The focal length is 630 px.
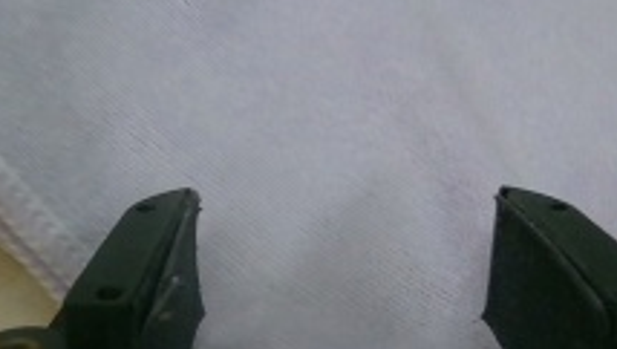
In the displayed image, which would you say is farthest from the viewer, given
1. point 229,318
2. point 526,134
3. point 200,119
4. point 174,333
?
point 526,134

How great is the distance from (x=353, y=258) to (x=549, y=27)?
0.113 metres

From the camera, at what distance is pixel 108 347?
2.69 inches

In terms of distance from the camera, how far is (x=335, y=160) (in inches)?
5.36

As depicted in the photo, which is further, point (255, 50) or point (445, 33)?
point (445, 33)

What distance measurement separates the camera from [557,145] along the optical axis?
16.9cm

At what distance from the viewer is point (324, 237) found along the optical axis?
0.401ft

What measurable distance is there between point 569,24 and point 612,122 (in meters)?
0.036

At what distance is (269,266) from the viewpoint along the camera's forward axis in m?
0.114

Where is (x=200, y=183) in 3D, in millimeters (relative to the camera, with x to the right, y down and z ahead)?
(-21, 2, 120)

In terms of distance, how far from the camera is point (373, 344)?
109 millimetres

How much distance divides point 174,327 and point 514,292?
49mm

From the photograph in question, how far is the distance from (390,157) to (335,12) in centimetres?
4.8

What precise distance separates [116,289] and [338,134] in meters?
0.079

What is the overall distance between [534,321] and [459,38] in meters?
0.109

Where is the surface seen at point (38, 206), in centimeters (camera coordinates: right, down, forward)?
(-4.2, 0.5, 9.5)

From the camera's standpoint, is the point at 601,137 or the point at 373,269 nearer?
the point at 373,269

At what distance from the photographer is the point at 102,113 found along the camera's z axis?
121mm

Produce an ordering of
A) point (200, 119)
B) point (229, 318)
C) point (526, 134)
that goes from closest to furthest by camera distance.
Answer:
point (229, 318) → point (200, 119) → point (526, 134)

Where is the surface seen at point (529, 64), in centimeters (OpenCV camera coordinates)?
(6.3, -3.1, 18.2)

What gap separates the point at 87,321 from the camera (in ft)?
0.224

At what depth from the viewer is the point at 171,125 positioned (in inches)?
5.01

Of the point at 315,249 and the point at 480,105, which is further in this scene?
the point at 480,105
